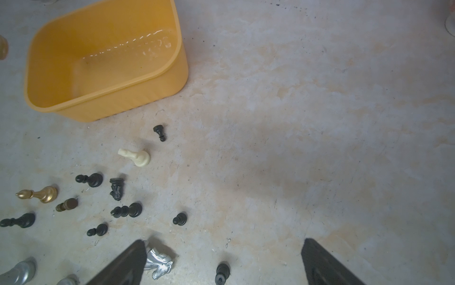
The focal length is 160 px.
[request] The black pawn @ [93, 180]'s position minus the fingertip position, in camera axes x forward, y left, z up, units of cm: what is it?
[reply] (15.1, 20.3, 0.5)
